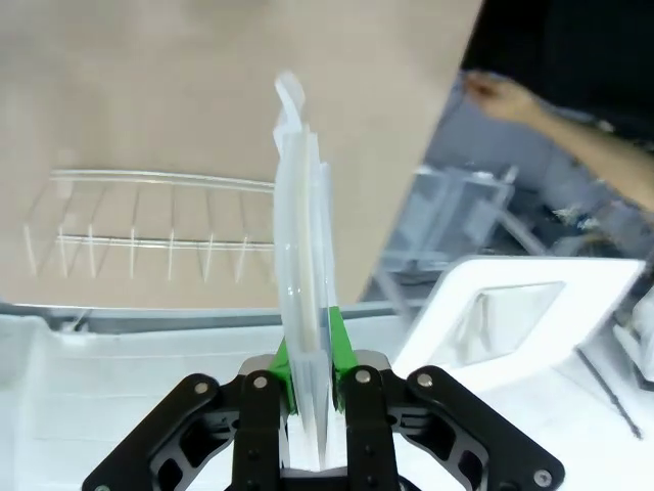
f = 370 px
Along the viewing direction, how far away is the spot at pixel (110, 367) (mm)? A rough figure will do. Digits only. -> 1406
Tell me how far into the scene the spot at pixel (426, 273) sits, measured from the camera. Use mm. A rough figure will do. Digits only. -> 1926
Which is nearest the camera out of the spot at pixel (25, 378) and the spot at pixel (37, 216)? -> spot at pixel (37, 216)
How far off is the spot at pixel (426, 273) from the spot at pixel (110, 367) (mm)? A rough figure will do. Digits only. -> 1632
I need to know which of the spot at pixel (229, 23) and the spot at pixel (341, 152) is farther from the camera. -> spot at pixel (341, 152)
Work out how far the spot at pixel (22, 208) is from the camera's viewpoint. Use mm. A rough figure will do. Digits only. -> 332
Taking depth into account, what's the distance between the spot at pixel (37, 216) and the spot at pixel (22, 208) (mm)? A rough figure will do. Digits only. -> 22
